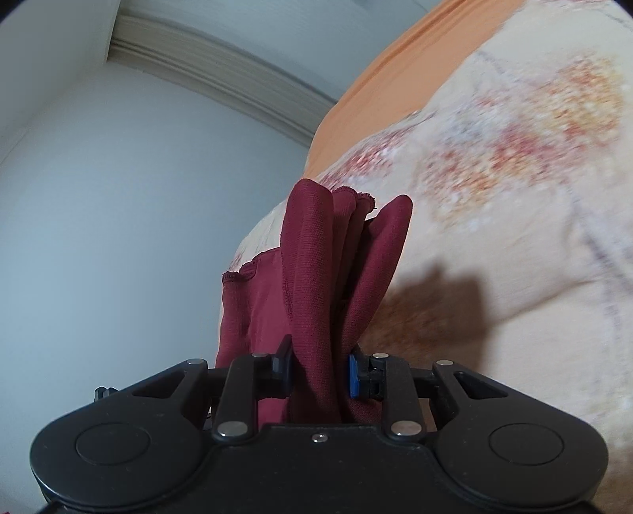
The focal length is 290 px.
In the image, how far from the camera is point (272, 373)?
0.325 ft

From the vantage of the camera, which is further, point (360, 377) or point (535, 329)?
point (535, 329)

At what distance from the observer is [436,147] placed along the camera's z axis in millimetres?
306

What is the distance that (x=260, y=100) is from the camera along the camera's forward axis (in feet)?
7.024

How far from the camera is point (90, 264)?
122.2 cm

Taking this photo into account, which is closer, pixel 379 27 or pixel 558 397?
pixel 558 397

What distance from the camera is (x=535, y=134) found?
0.198 meters

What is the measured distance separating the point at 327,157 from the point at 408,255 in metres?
0.766

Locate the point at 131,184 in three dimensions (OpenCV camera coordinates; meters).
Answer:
(-1.174, -0.550, 1.505)

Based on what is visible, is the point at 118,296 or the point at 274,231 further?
the point at 118,296

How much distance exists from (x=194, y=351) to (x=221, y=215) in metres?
0.873

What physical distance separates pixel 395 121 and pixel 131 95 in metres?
2.209

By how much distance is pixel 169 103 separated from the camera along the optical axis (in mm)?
1847

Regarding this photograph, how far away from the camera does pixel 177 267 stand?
60.30 inches

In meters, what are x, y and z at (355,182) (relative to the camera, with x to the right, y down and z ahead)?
(0.051, -0.132, 0.414)

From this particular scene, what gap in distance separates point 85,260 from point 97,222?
0.777 feet

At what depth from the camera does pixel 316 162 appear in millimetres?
1051

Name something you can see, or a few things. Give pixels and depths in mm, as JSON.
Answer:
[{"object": "bedspread", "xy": [514, 177], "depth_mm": 210}, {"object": "orange sheet", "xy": [388, 67], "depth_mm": 822}]
